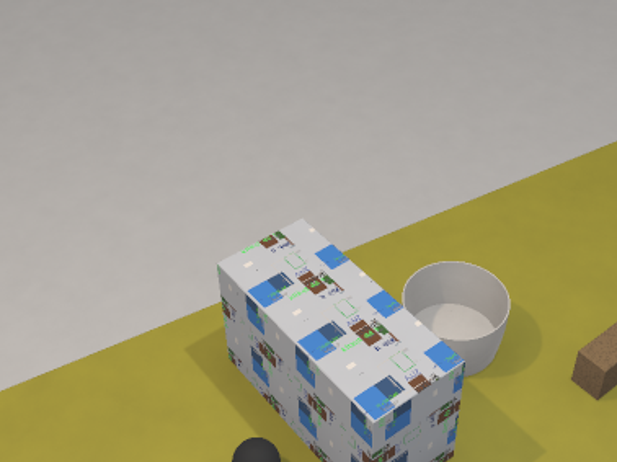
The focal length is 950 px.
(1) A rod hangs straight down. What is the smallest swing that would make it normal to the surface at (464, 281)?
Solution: 85 degrees
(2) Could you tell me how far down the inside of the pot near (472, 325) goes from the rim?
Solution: 56 mm
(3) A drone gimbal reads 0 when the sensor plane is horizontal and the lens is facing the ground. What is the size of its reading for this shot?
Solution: 47 degrees
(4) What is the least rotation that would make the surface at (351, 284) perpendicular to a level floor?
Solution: 90 degrees
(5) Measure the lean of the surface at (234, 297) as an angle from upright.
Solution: 0 degrees
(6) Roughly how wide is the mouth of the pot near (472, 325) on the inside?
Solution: 101 mm
